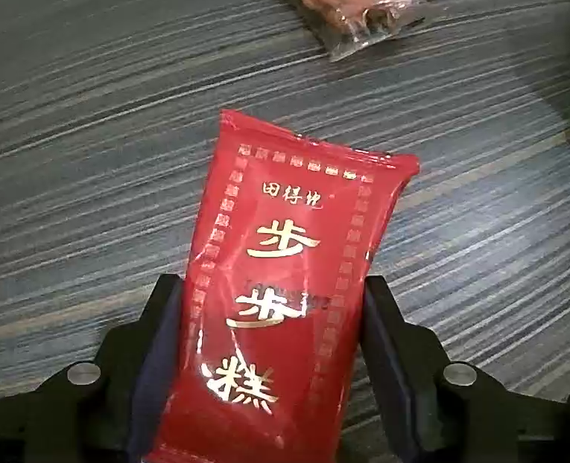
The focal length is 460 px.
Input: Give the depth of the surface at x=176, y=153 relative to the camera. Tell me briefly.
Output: 0.143 m or so.
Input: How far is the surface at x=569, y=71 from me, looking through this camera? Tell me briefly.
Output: I'd say 0.163 m.
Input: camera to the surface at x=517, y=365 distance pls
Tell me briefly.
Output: It's about 0.126 m away.
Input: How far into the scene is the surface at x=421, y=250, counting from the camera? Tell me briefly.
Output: I'd estimate 0.137 m.
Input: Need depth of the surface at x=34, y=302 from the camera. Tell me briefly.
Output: Looks like 0.125 m.
